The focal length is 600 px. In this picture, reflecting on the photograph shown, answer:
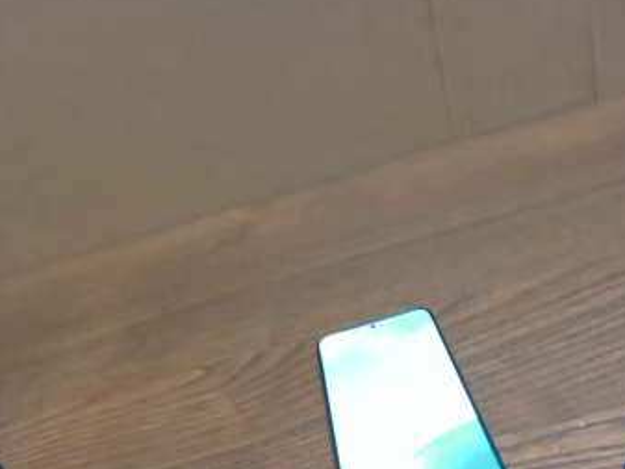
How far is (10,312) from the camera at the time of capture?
1.837 ft

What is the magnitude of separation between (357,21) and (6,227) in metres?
0.410

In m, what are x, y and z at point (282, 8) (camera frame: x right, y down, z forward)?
(-0.028, -0.205, 0.555)

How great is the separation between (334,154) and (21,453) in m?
0.388

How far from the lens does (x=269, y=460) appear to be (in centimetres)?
31.7

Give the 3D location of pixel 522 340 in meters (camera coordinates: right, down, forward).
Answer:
(0.120, 0.061, 0.346)

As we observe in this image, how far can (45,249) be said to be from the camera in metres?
0.633

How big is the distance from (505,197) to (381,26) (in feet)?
0.661

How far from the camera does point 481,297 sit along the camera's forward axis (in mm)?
390

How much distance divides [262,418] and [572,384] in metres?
0.169

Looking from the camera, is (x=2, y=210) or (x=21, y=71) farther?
(x=2, y=210)

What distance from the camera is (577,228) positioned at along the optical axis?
16.84 inches

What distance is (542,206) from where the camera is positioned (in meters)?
0.465

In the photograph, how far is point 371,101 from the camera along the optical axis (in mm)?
596

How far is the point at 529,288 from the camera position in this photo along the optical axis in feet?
1.260

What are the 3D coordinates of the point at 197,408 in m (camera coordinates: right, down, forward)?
(-0.072, 0.109, 0.371)

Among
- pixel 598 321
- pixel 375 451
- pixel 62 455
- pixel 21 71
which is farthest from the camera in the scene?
pixel 21 71

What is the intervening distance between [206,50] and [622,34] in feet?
1.299

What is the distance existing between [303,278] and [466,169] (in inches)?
7.72

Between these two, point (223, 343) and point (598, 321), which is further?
point (223, 343)

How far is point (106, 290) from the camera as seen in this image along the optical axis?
1.795 feet

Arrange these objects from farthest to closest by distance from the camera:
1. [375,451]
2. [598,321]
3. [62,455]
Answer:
1. [62,455]
2. [598,321]
3. [375,451]
